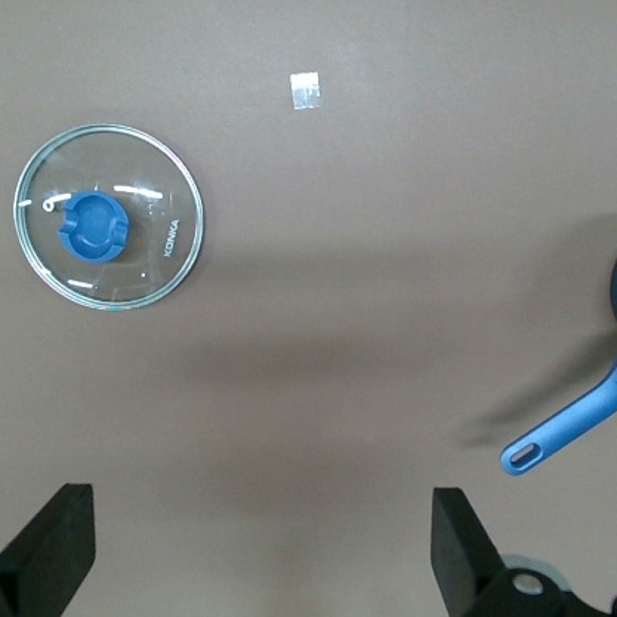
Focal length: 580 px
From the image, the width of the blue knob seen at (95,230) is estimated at 5 cm.
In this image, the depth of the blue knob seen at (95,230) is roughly 49 cm.
